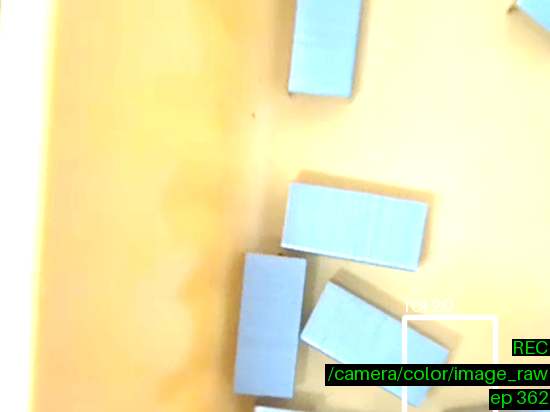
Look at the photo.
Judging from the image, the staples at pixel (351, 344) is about 2.8 cm long.
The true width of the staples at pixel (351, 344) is 1.3 cm.
